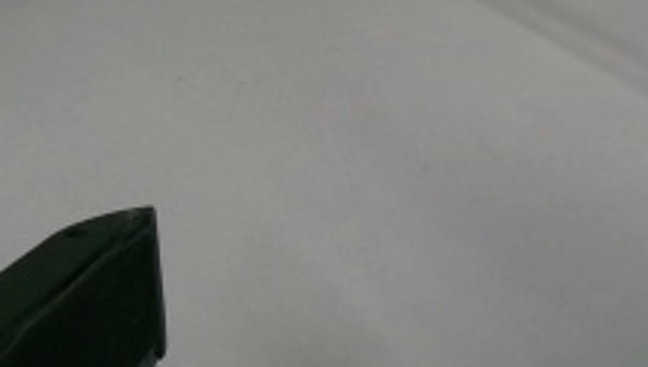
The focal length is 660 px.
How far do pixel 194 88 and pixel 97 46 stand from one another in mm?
51

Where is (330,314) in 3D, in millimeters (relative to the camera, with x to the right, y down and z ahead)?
(2, 30, 151)

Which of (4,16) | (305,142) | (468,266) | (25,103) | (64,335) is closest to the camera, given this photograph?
(64,335)

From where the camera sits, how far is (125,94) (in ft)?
0.724

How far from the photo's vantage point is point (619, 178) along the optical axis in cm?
15.4

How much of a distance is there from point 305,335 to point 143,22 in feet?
0.481

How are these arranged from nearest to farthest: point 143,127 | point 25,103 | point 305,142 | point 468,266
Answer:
point 468,266
point 305,142
point 143,127
point 25,103

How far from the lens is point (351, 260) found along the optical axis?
159 mm

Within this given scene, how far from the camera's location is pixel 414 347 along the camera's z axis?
140 mm

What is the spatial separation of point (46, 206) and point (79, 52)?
70 mm

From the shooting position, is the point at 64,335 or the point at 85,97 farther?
the point at 85,97

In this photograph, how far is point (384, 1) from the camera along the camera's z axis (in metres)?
0.221

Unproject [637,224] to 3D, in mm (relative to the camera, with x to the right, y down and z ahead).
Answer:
(73, 10, 145)

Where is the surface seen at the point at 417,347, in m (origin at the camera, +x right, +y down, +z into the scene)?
(0.020, 0.036, 0.140)

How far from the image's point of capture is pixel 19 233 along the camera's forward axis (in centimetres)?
19.1

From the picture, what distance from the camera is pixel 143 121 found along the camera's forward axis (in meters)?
0.210

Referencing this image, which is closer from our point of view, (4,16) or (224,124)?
(224,124)

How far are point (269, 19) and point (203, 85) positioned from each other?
36mm

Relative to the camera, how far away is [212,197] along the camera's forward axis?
0.183 meters

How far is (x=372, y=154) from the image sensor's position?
0.586 ft

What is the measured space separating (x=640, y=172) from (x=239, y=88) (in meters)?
0.121

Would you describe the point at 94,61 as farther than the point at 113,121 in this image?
Yes
